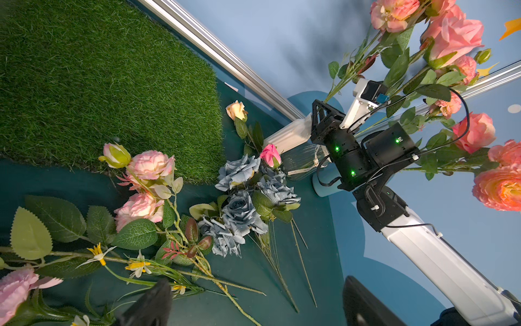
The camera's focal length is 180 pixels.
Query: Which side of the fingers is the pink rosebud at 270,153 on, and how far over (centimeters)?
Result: Something like 3.1 cm to the right.
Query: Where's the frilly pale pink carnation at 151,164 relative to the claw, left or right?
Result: Easy: left.
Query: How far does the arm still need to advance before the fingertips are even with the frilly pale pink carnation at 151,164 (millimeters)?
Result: Roughly 164 mm ahead of the tips.
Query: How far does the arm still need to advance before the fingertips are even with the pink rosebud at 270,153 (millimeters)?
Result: Close to 343 mm.
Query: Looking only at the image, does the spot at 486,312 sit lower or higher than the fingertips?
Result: In the image, the spot at 486,312 appears lower than the fingertips.
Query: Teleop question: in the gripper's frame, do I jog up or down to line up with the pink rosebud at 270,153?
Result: Move the gripper down.
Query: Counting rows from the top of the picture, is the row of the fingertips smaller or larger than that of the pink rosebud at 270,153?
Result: The row number is larger for the fingertips.
